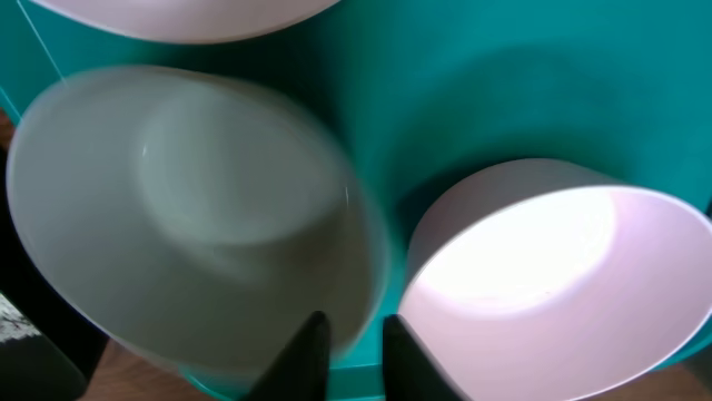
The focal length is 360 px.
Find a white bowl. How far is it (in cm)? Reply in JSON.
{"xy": [198, 226], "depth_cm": 15.8}
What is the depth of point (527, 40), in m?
0.128
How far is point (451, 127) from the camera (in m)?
0.144
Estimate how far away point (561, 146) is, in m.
0.148
